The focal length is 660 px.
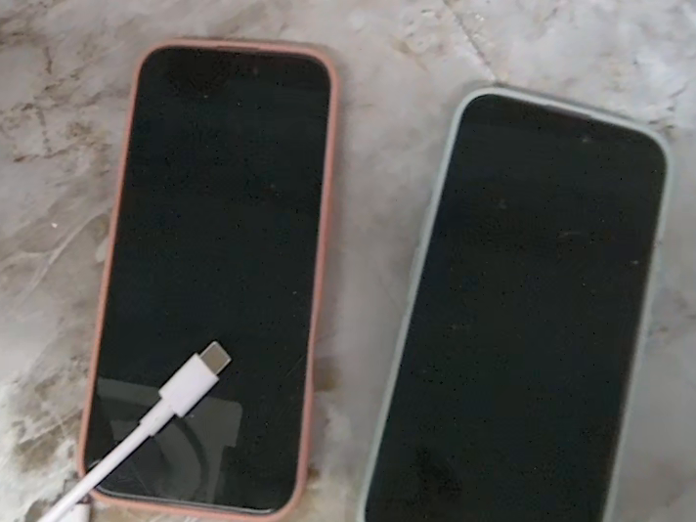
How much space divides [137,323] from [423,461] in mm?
100

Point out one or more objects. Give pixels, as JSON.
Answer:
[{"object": "charging cable", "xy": [195, 380]}]

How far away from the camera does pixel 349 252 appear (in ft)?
0.753

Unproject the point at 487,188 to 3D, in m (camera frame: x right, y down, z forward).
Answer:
(0.045, -0.023, 0.223)

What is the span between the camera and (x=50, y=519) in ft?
0.663

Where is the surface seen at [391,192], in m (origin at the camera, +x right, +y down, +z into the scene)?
(0.014, -0.023, 0.234)

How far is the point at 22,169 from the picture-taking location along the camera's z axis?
0.231 m

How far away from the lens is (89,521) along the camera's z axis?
210 millimetres

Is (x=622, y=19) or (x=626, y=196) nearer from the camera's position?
(x=626, y=196)

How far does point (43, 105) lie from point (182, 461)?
0.132 meters

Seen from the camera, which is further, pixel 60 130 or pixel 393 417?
pixel 60 130

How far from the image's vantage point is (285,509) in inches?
8.00

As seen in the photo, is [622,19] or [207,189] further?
[622,19]

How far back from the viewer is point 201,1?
0.245m

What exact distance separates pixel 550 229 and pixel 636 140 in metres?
0.041

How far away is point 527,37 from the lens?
0.246 meters

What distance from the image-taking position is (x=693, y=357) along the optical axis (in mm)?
227

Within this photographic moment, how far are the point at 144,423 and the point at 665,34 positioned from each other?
0.221 m
